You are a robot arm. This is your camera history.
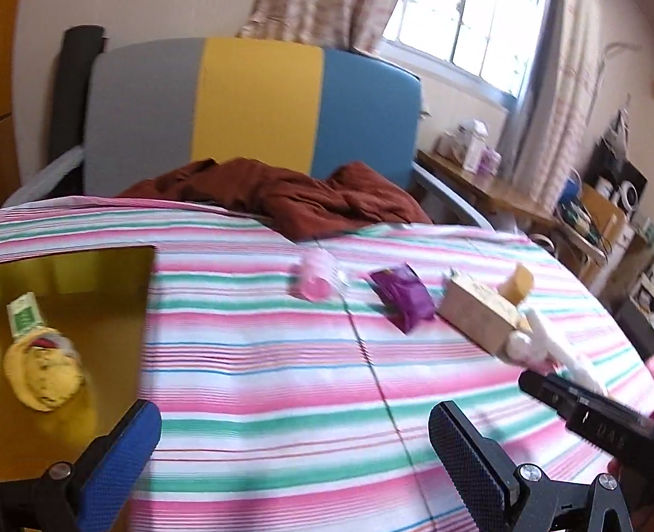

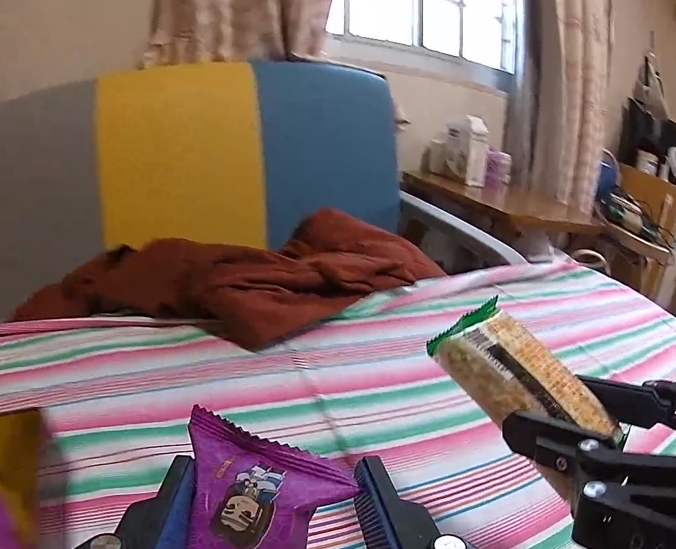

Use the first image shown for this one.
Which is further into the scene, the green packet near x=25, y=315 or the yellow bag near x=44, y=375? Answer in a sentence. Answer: The farther one is the green packet.
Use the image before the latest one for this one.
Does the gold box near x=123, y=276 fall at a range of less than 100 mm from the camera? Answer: No
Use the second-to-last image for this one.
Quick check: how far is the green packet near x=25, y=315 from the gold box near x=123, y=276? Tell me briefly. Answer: 115 mm or so.
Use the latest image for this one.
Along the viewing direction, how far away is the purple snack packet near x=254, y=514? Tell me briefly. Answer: About 89 mm.
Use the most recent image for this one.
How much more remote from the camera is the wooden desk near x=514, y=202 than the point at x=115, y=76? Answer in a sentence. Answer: The wooden desk near x=514, y=202 sits 378 mm further back.
